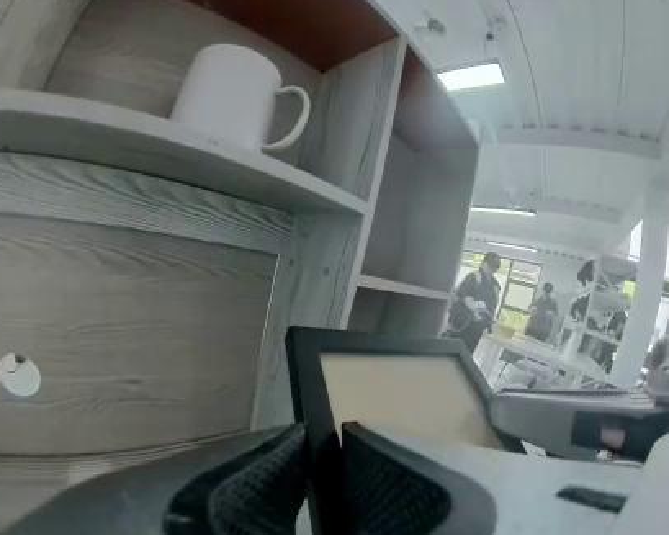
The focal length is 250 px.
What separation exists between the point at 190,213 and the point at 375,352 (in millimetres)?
218

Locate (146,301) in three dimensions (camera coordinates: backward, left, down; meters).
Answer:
(-0.217, 0.198, 0.031)

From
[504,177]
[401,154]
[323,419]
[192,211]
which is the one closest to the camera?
[323,419]

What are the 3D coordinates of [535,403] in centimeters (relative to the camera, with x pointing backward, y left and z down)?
(-10.5, -11.5, 7.2)

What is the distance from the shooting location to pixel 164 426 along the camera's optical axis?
234 mm

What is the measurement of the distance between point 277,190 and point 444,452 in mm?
201

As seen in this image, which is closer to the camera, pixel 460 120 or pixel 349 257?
pixel 349 257

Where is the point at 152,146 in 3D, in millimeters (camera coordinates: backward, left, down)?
(-121, 106, -76)

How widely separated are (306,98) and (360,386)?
8.69 inches

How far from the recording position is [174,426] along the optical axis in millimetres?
243

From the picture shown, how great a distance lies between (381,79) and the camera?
0.233 meters

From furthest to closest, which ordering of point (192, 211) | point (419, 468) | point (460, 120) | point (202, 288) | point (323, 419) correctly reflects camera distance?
point (460, 120) > point (202, 288) > point (192, 211) > point (323, 419) > point (419, 468)

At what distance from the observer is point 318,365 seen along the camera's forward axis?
0.394 ft

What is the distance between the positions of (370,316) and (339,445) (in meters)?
0.387

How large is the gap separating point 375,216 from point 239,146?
0.324 m

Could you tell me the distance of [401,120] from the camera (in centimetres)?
38.9

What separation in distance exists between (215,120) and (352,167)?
0.133m

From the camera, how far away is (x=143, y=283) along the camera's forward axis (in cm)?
21.4

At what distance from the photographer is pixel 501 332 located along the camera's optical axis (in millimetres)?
1987

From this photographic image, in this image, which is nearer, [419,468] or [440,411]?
[419,468]

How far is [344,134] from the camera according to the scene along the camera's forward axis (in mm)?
260

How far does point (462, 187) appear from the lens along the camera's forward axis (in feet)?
1.352

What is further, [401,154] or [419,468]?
[401,154]
